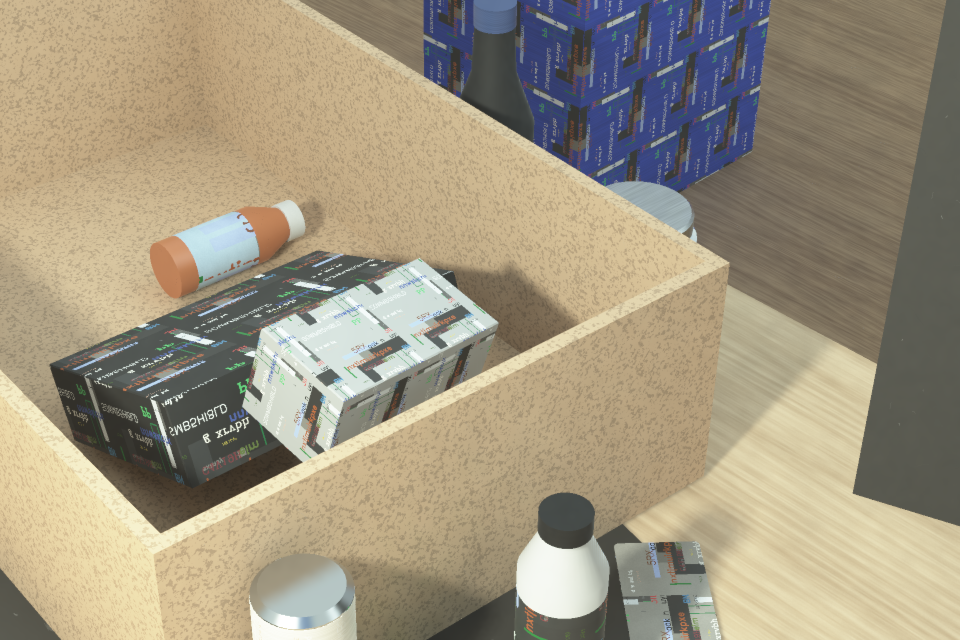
(1) I'd like to know which is nearer the camera: the box at pixel x=365, y=358 or the surface at x=163, y=127.
Solution: The box at pixel x=365, y=358
(2) How far from the camera would you say the bottle at pixel x=562, y=575 is? Use cm.
Solution: 91.9 centimetres
(3) Along the viewing direction, how far away is the surface at x=325, y=175? Use cm.
Solution: 137.1 centimetres
(4) Which one's nearer, the surface at x=345, y=162 or the surface at x=924, y=354?
Solution: The surface at x=924, y=354
(5) Determine the distance from the surface at x=156, y=38 to the box at pixel x=365, y=358. Use cm.
Solution: 55.2 centimetres
